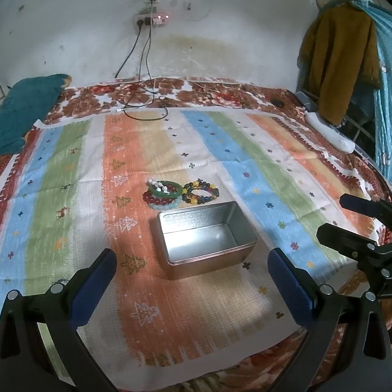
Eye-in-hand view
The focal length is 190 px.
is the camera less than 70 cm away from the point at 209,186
yes
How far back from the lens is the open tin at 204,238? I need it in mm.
Somewhere near 336 mm.
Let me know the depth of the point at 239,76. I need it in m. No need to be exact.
About 1.04 m.
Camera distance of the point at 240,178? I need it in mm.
Roughly 481 mm from the viewpoint.
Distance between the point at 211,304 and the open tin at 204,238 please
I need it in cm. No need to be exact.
approx 12 cm
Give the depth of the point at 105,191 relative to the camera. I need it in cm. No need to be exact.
38 cm, roughly.
